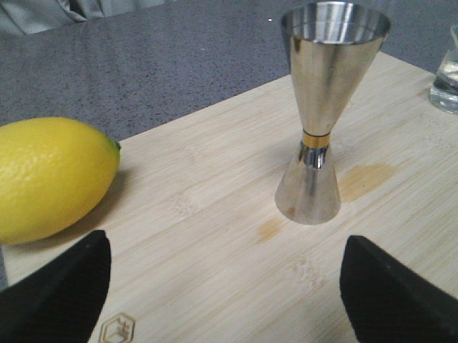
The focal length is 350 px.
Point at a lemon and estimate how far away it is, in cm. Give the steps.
Location: (59, 163)
Edges: (59, 117), (59, 230)
Apparent span = 230 - 117 = 113 px
Real span ≈ 6.3 cm
Distance = focal length · real span / apparent span = 350 · 6.3 / 113 = 19.5 cm
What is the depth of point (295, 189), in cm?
21.1
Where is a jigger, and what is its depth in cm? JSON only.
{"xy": [336, 69], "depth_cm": 14.9}
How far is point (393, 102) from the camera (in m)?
0.311
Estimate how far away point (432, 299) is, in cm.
7.6
